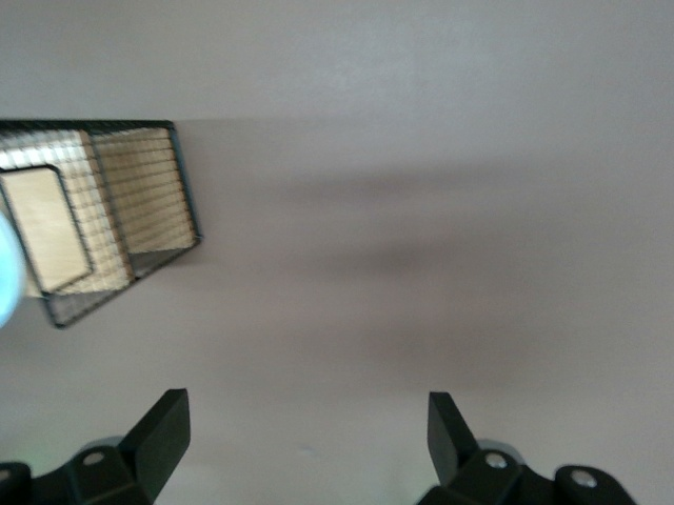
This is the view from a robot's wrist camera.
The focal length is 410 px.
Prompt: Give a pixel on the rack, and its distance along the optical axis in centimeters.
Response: <106, 209>, 38.2 centimetres

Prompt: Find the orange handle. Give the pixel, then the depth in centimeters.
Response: I'd need a view that shows the orange handle, and this one doesn't.

